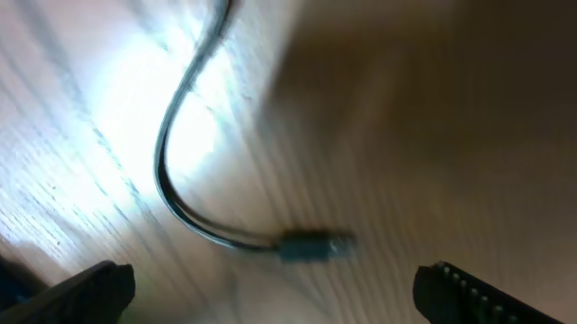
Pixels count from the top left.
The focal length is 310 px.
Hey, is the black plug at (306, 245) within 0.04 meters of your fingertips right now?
No
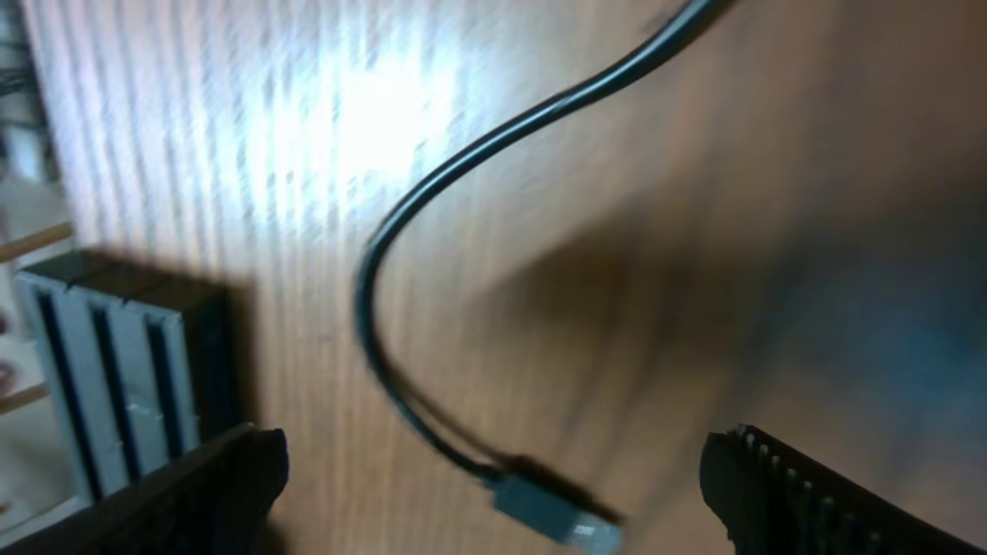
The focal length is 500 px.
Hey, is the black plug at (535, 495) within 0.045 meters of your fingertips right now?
No
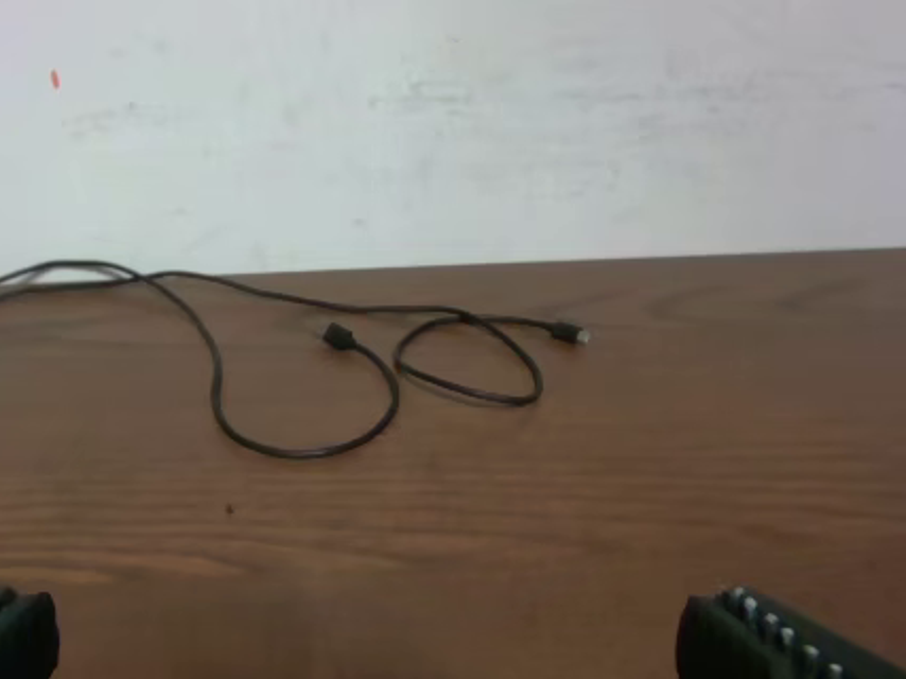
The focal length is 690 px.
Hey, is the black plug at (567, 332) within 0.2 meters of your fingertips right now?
No
